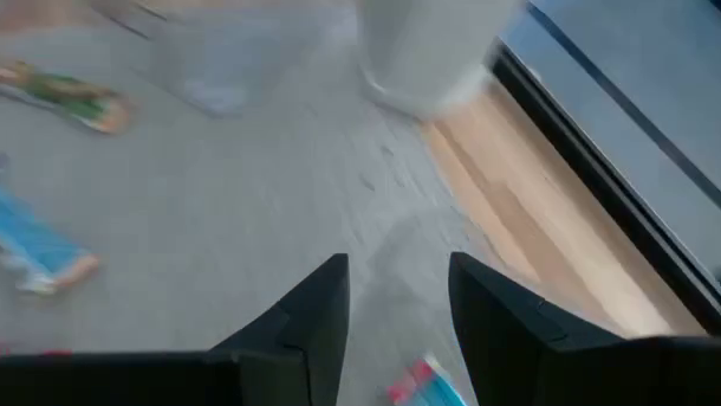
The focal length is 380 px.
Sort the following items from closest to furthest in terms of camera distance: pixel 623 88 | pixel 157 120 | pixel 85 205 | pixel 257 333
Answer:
pixel 257 333 < pixel 85 205 < pixel 157 120 < pixel 623 88

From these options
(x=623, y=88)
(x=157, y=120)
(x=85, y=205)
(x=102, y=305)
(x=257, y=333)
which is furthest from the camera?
(x=623, y=88)

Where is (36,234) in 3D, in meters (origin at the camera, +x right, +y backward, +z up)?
(-0.227, -0.267, -0.022)

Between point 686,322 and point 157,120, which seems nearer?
point 686,322

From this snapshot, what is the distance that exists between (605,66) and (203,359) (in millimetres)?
2164

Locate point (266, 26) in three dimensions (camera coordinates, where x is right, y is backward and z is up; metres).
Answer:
(-0.102, -0.416, 0.191)

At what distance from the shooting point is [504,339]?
7.1 centimetres

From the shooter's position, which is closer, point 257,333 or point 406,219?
point 257,333

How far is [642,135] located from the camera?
155.7cm

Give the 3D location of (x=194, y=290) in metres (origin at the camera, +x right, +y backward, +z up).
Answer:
(-0.118, -0.273, -0.062)

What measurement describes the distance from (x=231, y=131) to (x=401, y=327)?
22.1 cm

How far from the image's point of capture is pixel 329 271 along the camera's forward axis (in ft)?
0.30

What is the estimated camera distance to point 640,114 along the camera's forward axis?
5.318 feet

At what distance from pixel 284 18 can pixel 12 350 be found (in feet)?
1.23

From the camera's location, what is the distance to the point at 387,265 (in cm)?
29.3

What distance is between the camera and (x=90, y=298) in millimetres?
265

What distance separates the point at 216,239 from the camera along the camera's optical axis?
0.29 metres

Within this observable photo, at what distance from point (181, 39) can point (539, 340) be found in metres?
0.44

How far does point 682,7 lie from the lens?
6.609 ft

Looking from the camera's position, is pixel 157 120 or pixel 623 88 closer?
pixel 157 120

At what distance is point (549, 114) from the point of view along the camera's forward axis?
0.37 meters

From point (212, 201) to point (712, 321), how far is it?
396 mm

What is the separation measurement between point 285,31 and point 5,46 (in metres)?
0.27
